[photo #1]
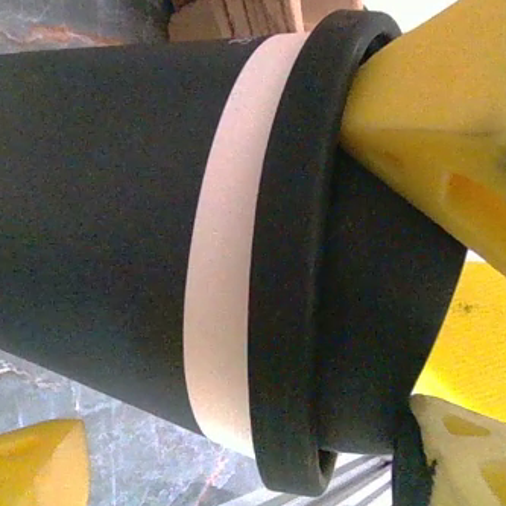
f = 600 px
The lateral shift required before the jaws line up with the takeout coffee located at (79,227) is 2.3 cm to the left.
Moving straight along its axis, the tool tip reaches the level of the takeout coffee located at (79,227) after 1.1 cm.
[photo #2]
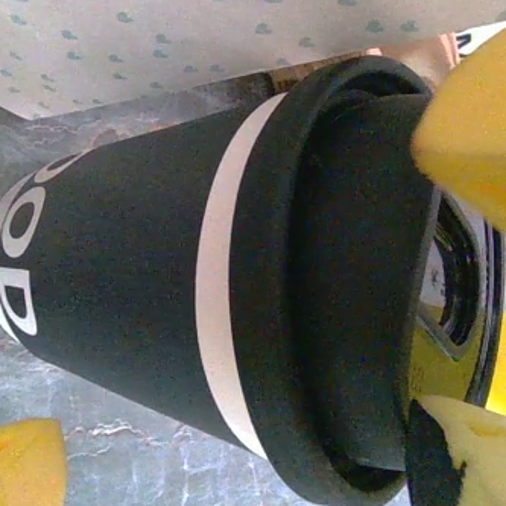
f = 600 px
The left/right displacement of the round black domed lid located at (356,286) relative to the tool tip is 1.8 cm to the right.
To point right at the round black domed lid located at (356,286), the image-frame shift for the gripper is up.
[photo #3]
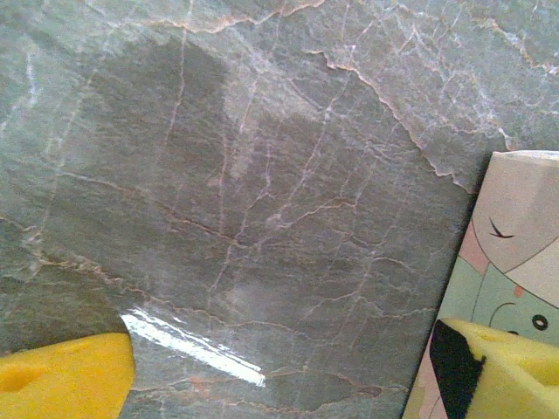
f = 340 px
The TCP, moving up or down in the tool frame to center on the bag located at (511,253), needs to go 2.0 cm up.
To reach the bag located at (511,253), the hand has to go right.
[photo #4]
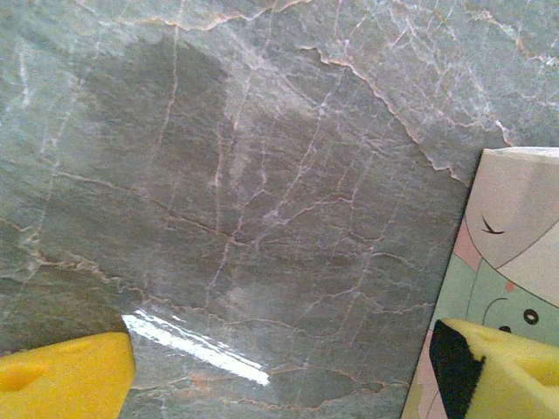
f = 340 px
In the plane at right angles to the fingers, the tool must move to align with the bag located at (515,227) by 6.6 cm to the right and 2.6 cm up.
